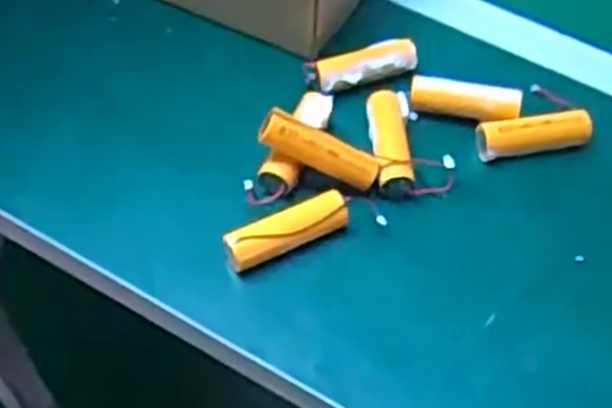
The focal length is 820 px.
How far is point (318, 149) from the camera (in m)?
0.466
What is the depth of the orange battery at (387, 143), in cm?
50.4
